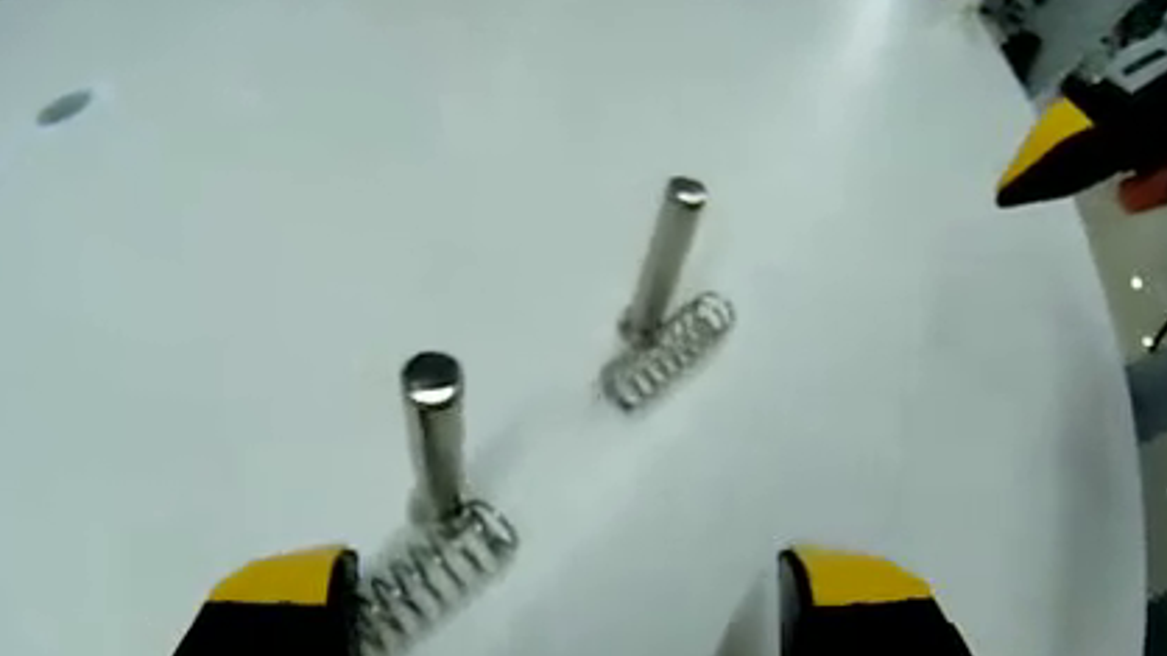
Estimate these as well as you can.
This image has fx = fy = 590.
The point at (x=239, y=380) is 0.0 cm above the table.
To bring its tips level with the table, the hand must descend 2.3 cm.
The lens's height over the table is 14.4 cm.
